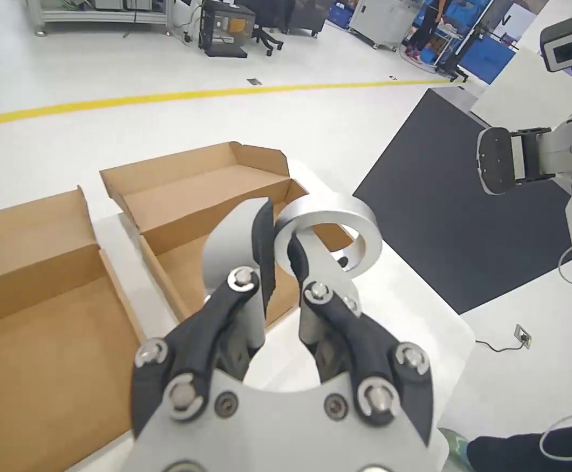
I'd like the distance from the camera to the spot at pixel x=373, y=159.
237 cm
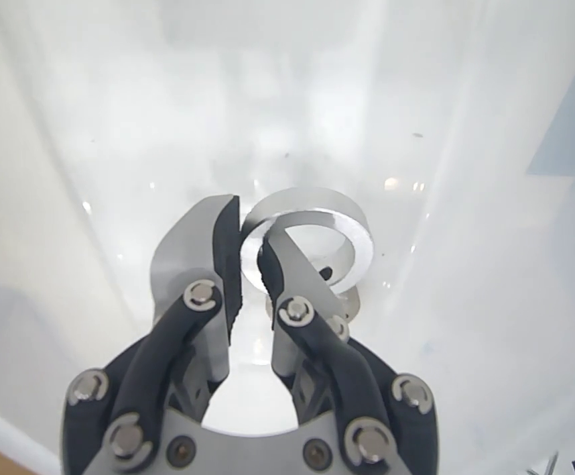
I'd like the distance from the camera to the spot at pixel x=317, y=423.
7 cm
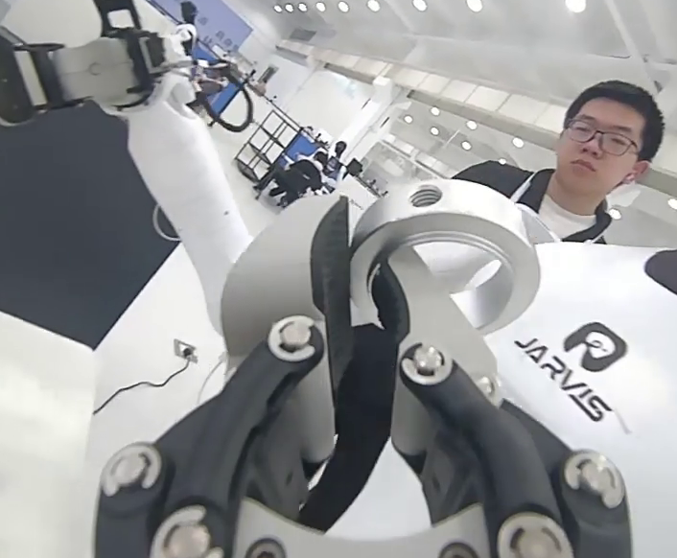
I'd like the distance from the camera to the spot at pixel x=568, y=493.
7 cm
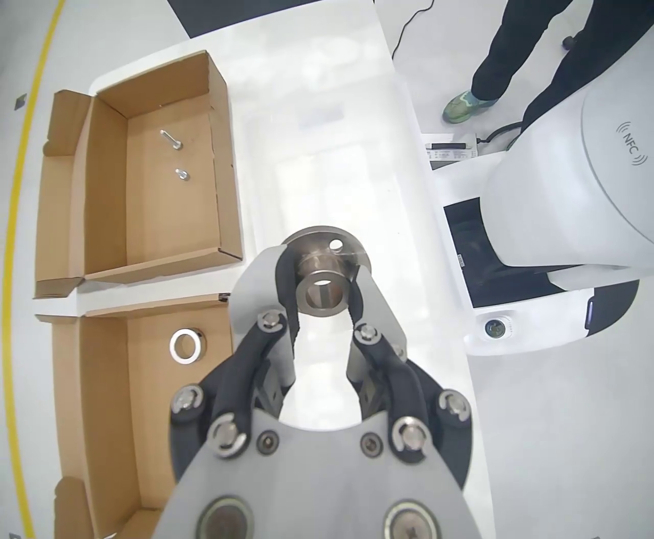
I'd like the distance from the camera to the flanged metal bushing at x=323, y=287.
14 cm
